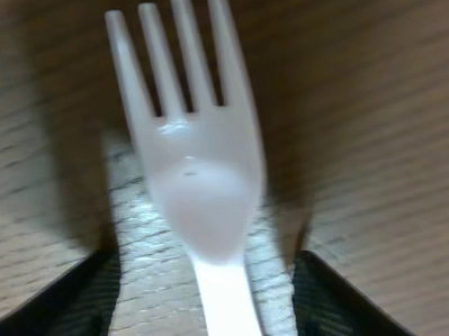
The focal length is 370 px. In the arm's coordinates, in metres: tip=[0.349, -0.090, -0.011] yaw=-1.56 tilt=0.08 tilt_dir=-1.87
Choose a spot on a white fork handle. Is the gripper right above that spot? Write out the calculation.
White fork handle: at (231, 315)
Spot straight below the gripper: (202, 267)
Error right in the image ≈ 0.009 m
Error up in the image ≈ -0.019 m
Image right, in the arm's axes = (cos(yaw), sin(yaw)) = (cos(-1.56), sin(-1.56)) = (0.011, -1.000)
Image up, in the arm's axes = (-sin(yaw), cos(yaw)) = (1.000, 0.011)
Move = error right × image right + error up × image up = 0.009 × (0.011, -1.000) + (-0.019) × (1.000, 0.011) = (-0.019, -0.009) m
Goal = tip + move = (0.349, -0.090) + (-0.019, -0.009) = (0.330, -0.099) m
Length of the move = √((-0.019)² + (-0.009)²) = 0.021 m
Lined up (within 0.02 m)? 0.021 ≥ 0.02, so no
